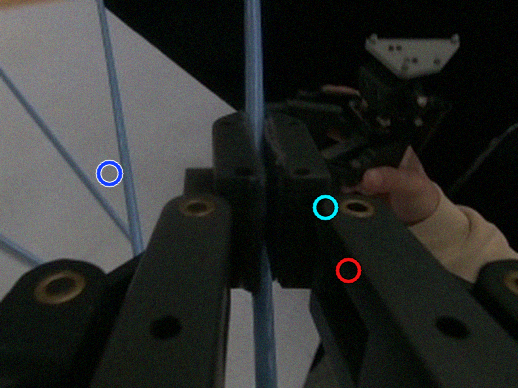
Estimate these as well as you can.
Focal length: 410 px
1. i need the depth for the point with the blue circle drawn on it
0.376 m, roughly.
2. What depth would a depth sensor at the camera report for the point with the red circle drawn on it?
Depth: 0.070 m.
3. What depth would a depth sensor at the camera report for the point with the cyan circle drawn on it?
Looks like 0.080 m.
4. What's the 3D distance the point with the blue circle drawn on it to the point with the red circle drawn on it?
I'd say 0.345 m.
